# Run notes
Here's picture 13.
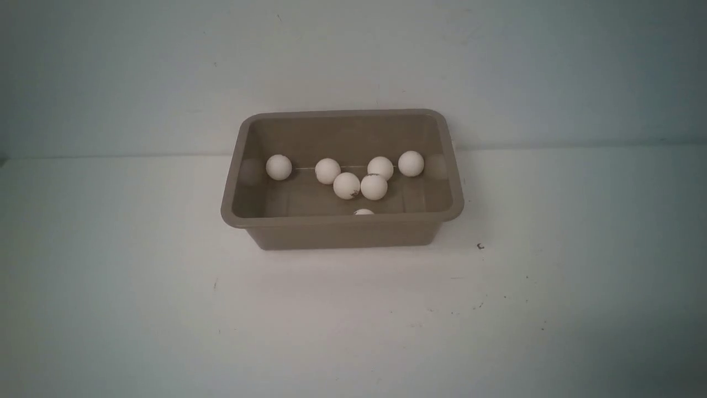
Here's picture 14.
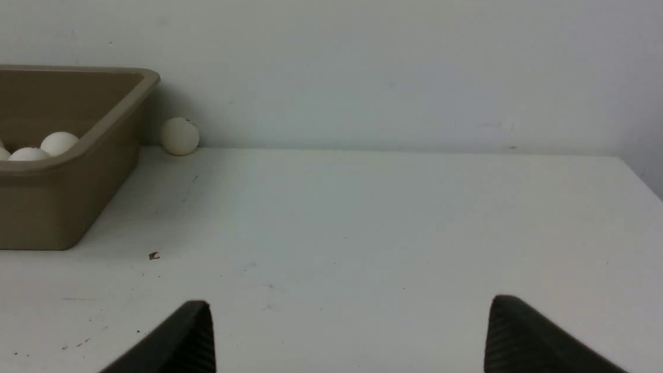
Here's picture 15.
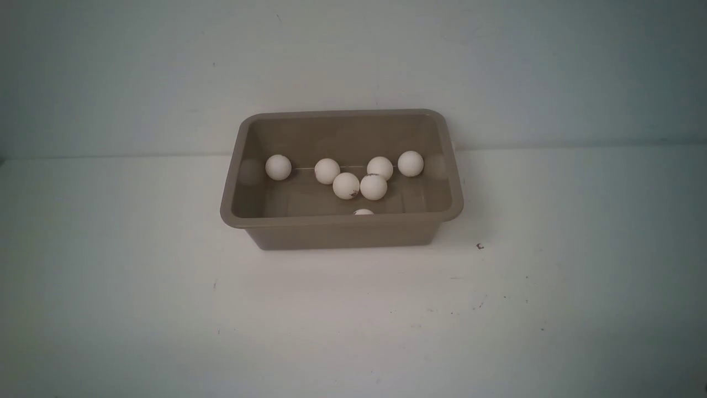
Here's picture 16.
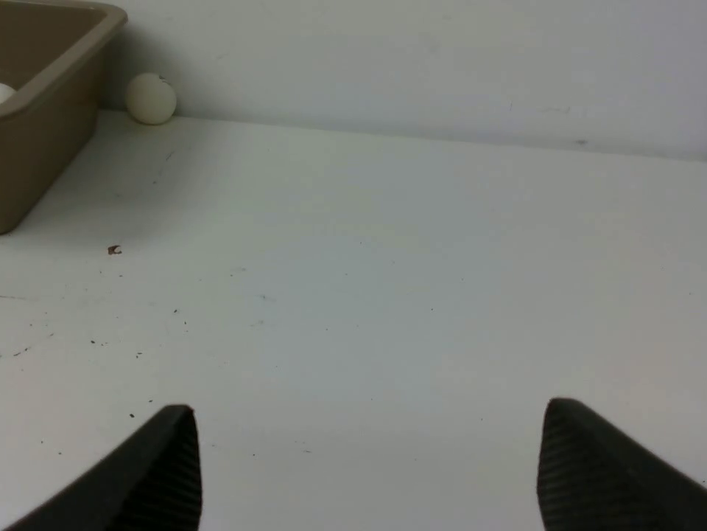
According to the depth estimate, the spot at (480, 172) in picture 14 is 556 millimetres from the camera.
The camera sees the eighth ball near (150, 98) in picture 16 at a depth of 548 millimetres.
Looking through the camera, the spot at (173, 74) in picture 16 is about 569 millimetres away.
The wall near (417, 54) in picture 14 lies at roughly 555 millimetres from the camera.
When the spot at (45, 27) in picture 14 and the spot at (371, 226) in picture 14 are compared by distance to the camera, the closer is the spot at (371, 226) in picture 14.
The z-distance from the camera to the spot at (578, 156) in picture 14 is 592 millimetres.
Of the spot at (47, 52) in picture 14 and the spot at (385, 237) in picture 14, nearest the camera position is the spot at (385, 237) in picture 14.
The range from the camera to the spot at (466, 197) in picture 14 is 507 millimetres.
